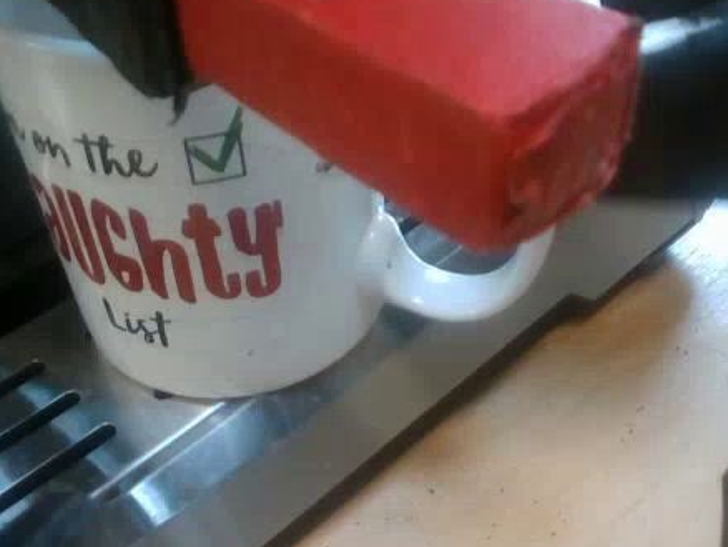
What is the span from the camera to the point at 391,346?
0.256 m

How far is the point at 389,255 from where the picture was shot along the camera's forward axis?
0.794ft

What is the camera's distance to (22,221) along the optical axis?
0.295 meters

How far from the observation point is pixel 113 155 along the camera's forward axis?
187 mm

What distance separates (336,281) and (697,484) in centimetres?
12.2

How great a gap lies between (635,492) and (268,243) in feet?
0.437

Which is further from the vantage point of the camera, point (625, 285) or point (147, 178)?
point (625, 285)

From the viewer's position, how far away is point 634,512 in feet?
0.884

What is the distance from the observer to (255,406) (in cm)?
24.0

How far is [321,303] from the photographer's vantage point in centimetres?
23.0

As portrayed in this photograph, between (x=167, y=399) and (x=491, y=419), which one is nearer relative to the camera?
(x=167, y=399)

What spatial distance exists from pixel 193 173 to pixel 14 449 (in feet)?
0.281

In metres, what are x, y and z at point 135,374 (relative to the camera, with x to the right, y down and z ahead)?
(-0.054, 0.024, 0.240)

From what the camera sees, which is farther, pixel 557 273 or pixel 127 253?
pixel 557 273

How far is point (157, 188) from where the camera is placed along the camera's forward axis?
0.192m

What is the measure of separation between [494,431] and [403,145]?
0.211 meters

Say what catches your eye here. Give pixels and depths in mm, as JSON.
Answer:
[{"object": "wooden table", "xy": [587, 463], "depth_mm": 283}]

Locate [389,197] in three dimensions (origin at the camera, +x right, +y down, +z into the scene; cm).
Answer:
(0.3, -0.8, 9.9)
